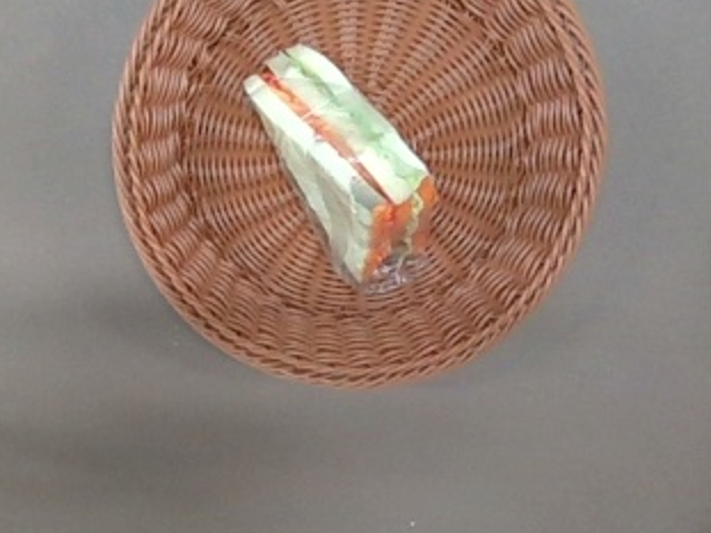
what depth is point (360, 92) at
(Unit: cm)
51.9 cm
Am I right that point (536, 312) is closer to the camera than point (309, 60), or not?
no
Length of the straight line joining point (309, 60) and point (360, 92) in cm?
3.4 cm
Determine whether point (696, 529) or point (284, 1) is closer to the camera.
point (284, 1)
Find the distance between point (691, 51) and the camera. (Unit: cm)
59.0 cm
What's the spatial distance between point (696, 529) and point (536, 312) in cm?
20.6 cm
In this picture, how far from the camera is point (522, 259) in cm?
57.3 cm
